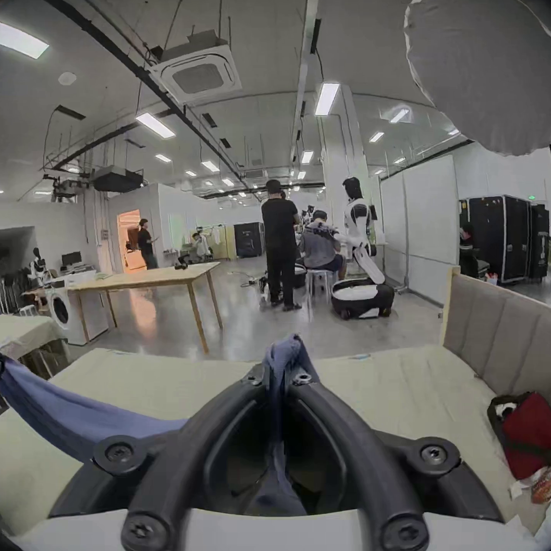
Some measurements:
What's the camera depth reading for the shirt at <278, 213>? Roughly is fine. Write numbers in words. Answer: nine feet
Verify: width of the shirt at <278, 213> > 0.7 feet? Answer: yes
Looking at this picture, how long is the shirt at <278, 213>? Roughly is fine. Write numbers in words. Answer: two feet
